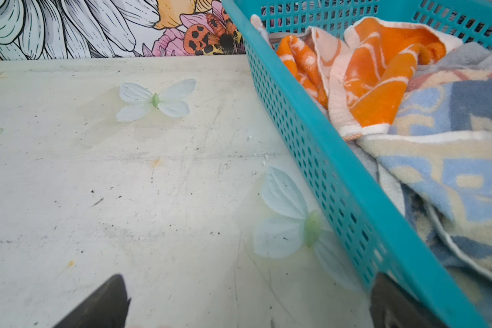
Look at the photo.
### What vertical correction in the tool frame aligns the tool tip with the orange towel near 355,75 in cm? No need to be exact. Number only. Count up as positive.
3

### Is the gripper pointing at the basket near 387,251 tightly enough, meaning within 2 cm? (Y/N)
N

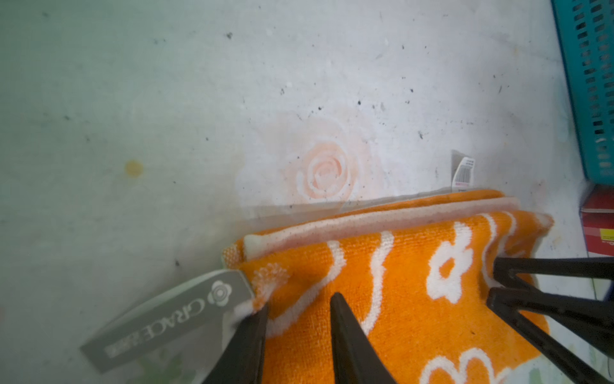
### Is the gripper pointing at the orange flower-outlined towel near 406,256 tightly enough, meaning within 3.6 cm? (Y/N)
N

